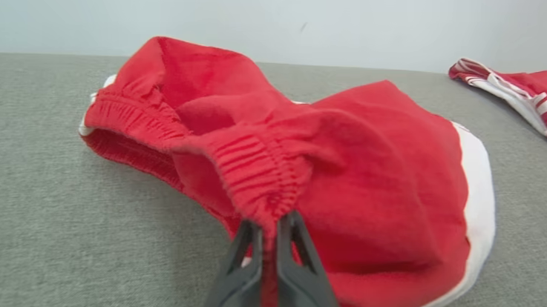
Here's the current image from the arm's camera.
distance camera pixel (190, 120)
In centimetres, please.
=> 16.4cm
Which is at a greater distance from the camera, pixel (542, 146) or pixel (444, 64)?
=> Pixel (444, 64)
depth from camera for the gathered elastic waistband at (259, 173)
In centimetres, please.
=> 11.4cm
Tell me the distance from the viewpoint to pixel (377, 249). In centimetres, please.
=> 12.9cm
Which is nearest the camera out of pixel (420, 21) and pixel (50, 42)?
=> Pixel (50, 42)
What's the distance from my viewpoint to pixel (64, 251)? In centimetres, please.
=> 16.1cm
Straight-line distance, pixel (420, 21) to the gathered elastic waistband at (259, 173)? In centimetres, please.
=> 60.0cm
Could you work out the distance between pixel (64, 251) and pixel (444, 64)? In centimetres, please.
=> 69.0cm
